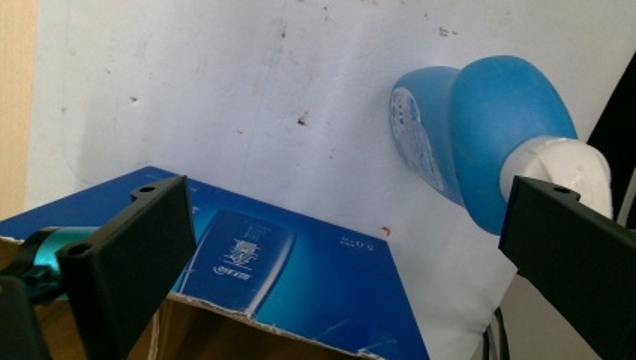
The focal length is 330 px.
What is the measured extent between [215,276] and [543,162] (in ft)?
0.554

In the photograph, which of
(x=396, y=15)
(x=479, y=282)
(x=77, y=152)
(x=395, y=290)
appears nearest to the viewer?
(x=395, y=290)

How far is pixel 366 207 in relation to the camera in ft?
1.062

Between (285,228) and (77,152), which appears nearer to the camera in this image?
(285,228)

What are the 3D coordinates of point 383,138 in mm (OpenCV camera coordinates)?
(61, -39, 306)

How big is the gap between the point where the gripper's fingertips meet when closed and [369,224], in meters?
0.222

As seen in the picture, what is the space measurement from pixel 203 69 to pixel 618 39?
14.32 inches

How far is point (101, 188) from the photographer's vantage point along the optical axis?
24.3cm

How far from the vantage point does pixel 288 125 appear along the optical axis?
0.999 feet

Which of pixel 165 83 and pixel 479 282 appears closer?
pixel 165 83

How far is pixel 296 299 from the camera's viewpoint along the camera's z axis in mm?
192

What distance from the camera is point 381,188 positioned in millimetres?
318

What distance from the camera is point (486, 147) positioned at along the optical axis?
5.38 inches

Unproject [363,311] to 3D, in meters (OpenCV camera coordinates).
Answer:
(0.028, 0.082, 0.202)

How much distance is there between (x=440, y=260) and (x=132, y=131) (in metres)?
0.331

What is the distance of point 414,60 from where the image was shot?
11.34 inches

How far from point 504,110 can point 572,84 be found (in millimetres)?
224

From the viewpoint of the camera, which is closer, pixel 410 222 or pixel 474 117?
pixel 474 117

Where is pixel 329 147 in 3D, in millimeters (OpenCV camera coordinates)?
(10, -31, 309)

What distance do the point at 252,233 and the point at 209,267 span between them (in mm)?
61

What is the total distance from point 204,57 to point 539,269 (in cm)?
29.3

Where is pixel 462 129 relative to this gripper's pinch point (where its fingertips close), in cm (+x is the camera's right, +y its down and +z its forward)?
(5.5, -3.0, 3.1)

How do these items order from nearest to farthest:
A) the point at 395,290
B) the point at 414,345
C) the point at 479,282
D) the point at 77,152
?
the point at 414,345 → the point at 395,290 → the point at 77,152 → the point at 479,282

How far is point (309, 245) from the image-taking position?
266mm

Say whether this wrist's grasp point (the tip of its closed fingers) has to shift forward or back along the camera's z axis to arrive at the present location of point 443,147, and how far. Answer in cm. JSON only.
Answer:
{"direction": "forward", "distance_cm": 5.3}

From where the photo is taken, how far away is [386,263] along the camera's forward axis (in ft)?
0.921

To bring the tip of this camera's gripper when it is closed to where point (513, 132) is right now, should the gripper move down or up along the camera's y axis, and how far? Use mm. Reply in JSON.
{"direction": "up", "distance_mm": 27}
